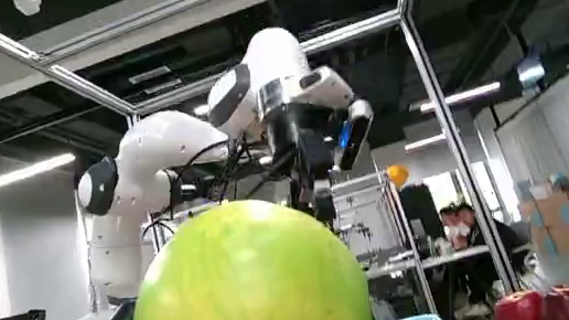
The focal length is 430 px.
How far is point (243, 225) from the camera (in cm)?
12.7
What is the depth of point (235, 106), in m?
0.55
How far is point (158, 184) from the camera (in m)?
0.79
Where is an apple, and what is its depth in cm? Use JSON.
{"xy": [517, 311], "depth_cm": 59.9}
